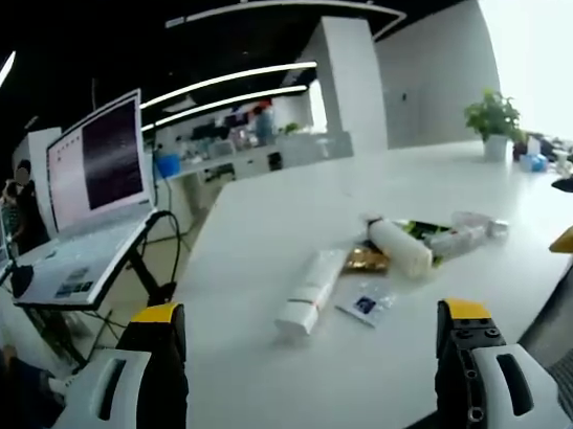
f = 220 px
Let me know the depth of the white tube at (296, 319). Answer: 21.6 cm
check: width of the white tube at (296, 319) < 2 cm? Answer: no
